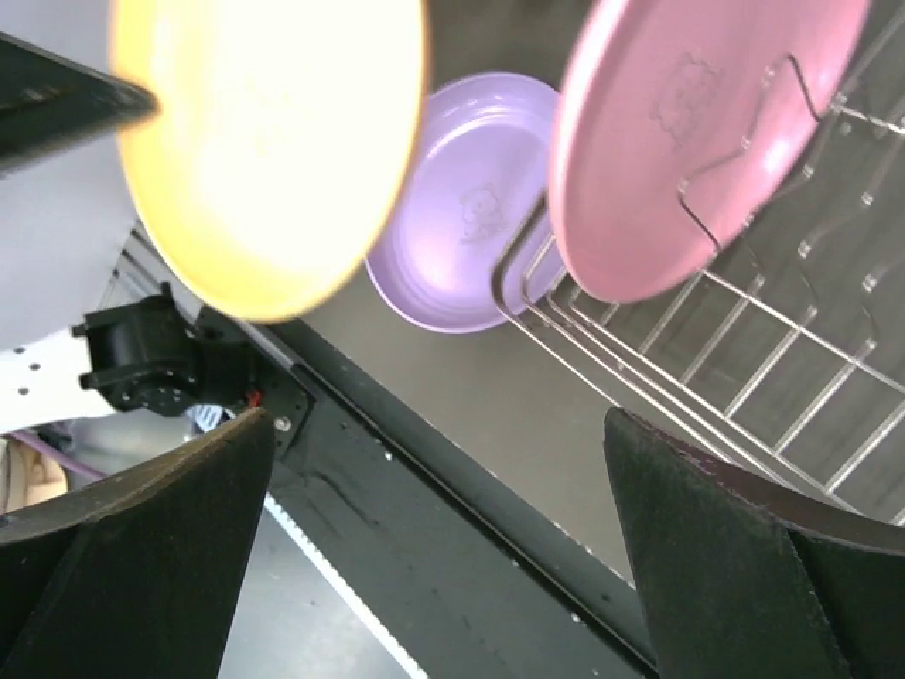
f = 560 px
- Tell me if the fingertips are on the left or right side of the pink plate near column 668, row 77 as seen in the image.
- Left
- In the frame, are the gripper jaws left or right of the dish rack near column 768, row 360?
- Left
